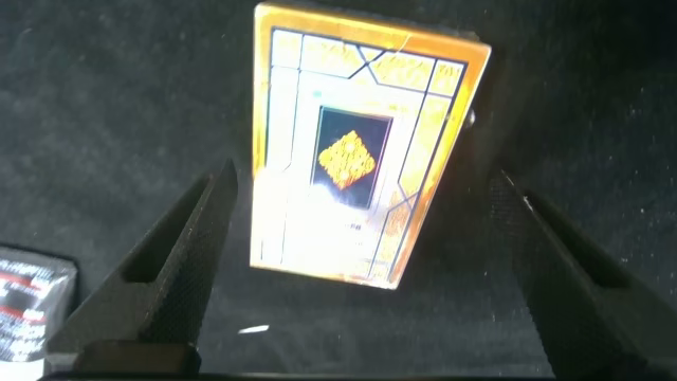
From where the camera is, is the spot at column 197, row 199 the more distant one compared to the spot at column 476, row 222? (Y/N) N.
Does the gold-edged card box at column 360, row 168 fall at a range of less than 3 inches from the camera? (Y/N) N.
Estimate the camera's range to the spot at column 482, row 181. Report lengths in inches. 5.0 inches.
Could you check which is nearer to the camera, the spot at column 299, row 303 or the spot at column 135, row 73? The spot at column 135, row 73.
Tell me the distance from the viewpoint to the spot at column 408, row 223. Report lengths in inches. 4.6 inches.
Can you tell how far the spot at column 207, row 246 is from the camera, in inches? 4.0 inches.
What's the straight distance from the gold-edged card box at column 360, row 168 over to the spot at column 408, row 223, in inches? 1.1 inches.
